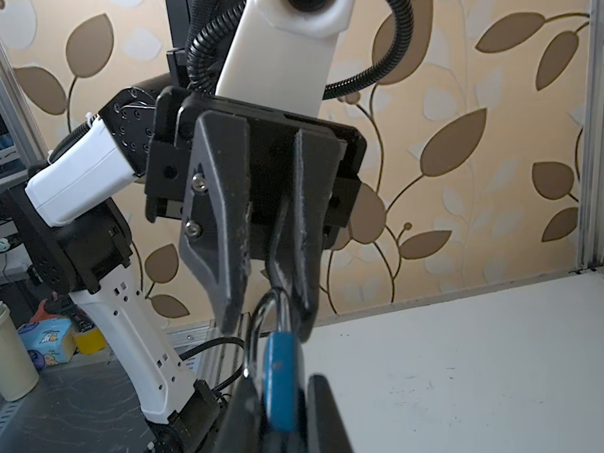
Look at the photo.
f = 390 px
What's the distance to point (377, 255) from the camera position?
843 millimeters
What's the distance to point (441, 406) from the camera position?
635 millimeters
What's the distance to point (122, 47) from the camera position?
636 millimeters
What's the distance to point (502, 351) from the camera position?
692 millimeters
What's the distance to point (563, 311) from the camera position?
732 millimeters
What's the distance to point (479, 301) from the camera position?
792 millimeters
